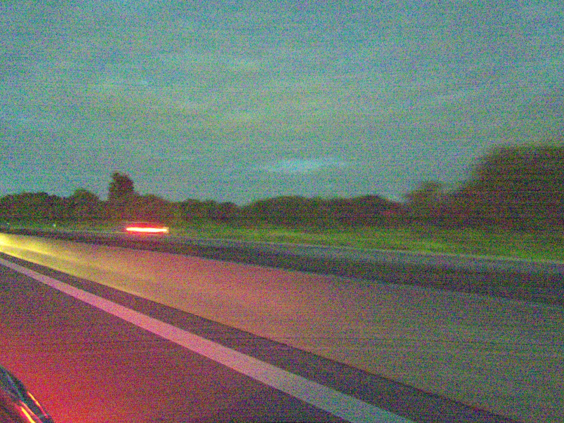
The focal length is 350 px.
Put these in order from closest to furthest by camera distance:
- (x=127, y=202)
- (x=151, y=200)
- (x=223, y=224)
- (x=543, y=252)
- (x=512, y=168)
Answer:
(x=543, y=252) < (x=512, y=168) < (x=223, y=224) < (x=151, y=200) < (x=127, y=202)

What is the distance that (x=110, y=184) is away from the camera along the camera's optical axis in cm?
6744

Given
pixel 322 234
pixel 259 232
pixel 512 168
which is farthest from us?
pixel 259 232

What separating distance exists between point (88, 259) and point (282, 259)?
479 cm

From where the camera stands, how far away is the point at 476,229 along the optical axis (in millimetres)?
24472

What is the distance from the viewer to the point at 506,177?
22.9 m

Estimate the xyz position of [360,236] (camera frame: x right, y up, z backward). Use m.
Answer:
(6.73, -2.06, -29.72)

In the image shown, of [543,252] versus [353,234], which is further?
[353,234]

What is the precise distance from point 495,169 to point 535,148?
99.5 inches

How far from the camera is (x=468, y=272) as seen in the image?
5891 mm

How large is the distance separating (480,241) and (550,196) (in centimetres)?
481

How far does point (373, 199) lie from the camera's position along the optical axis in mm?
30870

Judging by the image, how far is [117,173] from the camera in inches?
2664

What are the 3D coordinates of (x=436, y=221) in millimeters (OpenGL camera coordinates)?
(11925, -792, -26765)

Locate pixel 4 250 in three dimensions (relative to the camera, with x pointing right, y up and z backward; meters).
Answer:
(-11.98, -1.63, -15.55)

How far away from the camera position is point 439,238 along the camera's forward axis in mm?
25424

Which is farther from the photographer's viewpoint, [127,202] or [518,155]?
[127,202]

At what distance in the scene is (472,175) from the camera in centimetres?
2709

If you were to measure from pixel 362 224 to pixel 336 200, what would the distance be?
12.8 ft

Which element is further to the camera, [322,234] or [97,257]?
[322,234]

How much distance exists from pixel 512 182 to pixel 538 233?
3502mm

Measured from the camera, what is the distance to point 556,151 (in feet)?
71.3

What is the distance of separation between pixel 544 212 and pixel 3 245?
29247 millimetres
